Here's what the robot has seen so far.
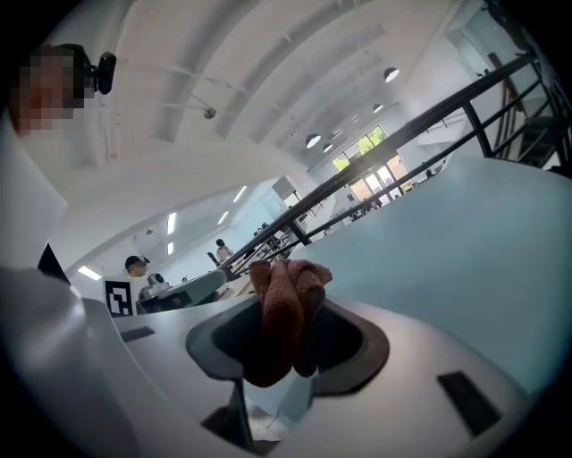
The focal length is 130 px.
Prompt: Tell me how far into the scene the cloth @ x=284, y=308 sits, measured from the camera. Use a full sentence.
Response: The camera sees the cloth @ x=284, y=308 at a depth of 0.07 metres.

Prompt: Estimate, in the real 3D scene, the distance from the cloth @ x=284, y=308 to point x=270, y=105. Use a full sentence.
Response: The cloth @ x=284, y=308 and point x=270, y=105 are 4.47 metres apart.

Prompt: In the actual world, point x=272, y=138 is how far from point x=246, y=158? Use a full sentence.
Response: From point x=272, y=138 to point x=246, y=158 it is 1.61 metres.

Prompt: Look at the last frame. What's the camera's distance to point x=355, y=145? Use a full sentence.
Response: In camera coordinates, point x=355, y=145 has a depth of 5.49 metres.

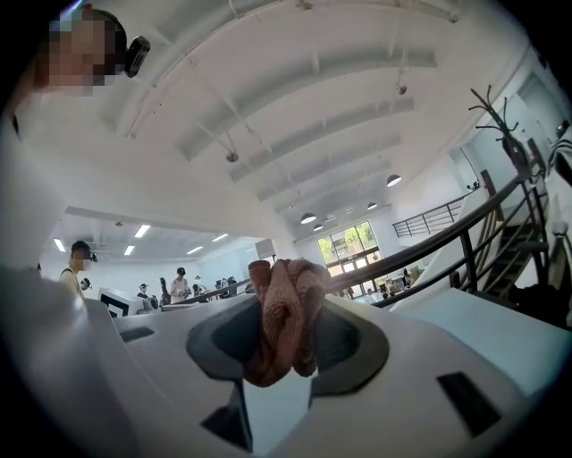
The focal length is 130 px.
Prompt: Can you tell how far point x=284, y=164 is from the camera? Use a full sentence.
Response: Point x=284, y=164 lies at roughly 3.69 metres from the camera.

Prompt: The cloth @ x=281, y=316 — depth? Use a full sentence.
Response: The range from the camera to the cloth @ x=281, y=316 is 0.07 metres.

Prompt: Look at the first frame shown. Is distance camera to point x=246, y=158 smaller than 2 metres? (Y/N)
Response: N

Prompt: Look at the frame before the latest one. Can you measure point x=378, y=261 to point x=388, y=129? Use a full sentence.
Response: Measured in 3D, the distance from point x=378, y=261 to point x=388, y=129 is 7.43 metres.

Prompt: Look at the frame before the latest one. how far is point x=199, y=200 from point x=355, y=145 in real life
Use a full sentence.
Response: The Euclidean distance from point x=355, y=145 to point x=199, y=200 measures 6.80 metres.

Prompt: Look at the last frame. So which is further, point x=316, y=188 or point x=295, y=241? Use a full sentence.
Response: Of the two, point x=316, y=188 and point x=295, y=241, the farther is point x=295, y=241.

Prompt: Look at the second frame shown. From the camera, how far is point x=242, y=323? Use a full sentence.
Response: Looking through the camera, point x=242, y=323 is about 0.07 metres away.

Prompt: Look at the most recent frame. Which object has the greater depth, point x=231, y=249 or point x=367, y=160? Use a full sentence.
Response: Of point x=231, y=249 and point x=367, y=160, the camera is farther from point x=231, y=249.

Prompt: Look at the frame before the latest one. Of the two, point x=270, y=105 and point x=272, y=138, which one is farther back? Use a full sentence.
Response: Seen from the camera, of point x=270, y=105 and point x=272, y=138 the further one is point x=272, y=138.

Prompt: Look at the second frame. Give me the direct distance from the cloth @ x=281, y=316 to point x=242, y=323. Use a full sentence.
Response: The cloth @ x=281, y=316 and point x=242, y=323 sit about 0.02 metres from each other.

